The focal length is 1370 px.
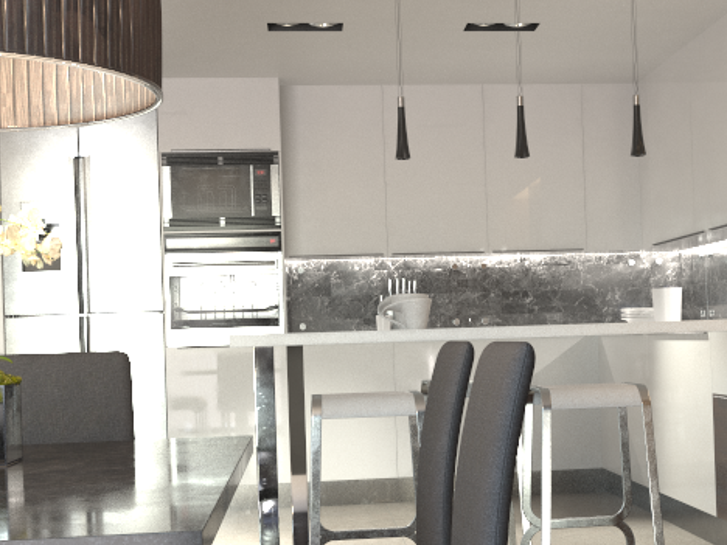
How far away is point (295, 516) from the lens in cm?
516

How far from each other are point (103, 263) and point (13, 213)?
1.86 feet

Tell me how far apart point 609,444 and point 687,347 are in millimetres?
1793

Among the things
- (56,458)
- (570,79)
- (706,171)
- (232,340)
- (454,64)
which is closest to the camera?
(56,458)

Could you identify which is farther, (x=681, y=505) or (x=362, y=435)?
(x=362, y=435)

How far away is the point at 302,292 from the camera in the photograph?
28.2 ft

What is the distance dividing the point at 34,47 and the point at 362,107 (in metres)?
6.25

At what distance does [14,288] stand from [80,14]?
597 cm

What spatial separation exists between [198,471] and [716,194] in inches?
195

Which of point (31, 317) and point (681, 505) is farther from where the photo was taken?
point (31, 317)

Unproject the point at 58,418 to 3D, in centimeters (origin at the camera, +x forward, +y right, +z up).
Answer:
(343, -74, -36)

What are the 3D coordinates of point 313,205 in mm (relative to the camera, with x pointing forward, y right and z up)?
(8282, -293, 397)

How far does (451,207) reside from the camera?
8317 mm

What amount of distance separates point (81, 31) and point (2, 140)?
19.8 ft

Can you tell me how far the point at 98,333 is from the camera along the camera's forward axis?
7.93m

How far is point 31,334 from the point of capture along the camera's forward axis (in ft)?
26.0

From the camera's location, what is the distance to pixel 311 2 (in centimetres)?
628

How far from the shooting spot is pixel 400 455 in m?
7.97

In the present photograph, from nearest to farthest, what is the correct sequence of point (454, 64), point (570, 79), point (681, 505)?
point (681, 505) → point (454, 64) → point (570, 79)

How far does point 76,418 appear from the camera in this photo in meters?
3.43

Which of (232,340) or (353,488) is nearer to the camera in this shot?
(232,340)

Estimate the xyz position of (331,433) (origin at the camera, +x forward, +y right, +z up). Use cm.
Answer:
(797, -18, -94)

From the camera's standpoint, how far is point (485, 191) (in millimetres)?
8327
